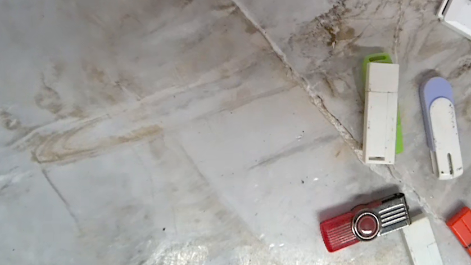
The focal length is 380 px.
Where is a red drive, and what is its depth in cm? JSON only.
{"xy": [377, 218], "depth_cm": 22.6}
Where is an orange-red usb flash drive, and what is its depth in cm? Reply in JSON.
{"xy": [467, 227], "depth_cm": 23.3}
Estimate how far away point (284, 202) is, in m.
0.233
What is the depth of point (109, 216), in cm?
22.6
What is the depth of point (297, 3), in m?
0.232
